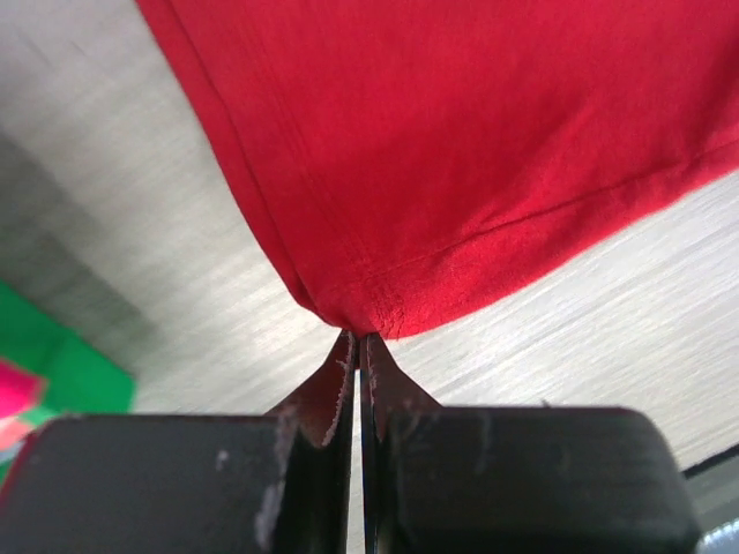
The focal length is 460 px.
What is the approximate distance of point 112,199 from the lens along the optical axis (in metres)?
0.199

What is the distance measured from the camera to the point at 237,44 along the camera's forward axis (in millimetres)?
179

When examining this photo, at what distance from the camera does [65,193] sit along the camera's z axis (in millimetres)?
194

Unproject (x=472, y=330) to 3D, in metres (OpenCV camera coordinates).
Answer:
(0.062, 0.031, 0.274)

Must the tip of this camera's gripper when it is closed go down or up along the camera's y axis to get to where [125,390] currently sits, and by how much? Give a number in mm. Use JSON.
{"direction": "down", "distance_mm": 39}

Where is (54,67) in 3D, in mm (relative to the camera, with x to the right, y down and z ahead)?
(-121, -81, 172)

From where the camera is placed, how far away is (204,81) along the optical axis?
0.601 feet

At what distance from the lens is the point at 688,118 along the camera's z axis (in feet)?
0.725

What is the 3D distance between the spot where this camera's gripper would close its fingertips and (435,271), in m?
0.076

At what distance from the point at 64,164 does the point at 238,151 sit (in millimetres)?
72

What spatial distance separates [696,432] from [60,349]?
455 mm

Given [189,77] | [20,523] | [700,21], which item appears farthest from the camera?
[700,21]

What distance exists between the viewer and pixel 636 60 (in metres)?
0.210

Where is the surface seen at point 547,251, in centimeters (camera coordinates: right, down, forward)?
(9.0, -1.4, 22.9)

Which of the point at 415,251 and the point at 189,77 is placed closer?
the point at 189,77

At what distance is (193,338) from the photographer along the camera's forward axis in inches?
9.50

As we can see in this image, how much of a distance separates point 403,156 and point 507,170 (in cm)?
5.1

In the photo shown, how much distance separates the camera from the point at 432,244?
0.706ft

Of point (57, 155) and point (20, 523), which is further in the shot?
point (57, 155)

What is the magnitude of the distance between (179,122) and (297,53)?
5.7cm

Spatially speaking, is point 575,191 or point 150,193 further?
point 575,191

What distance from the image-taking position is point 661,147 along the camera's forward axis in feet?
0.737

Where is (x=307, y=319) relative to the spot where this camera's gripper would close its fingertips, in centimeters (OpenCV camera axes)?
(-3.1, 0.3, 9.9)

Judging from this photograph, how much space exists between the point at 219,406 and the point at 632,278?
26.1cm

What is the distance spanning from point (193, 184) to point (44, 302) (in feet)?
0.315

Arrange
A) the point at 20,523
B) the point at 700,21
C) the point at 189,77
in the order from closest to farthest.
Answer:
the point at 20,523 < the point at 189,77 < the point at 700,21

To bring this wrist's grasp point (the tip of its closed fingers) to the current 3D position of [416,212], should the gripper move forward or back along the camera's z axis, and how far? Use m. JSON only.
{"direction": "forward", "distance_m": 0.066}
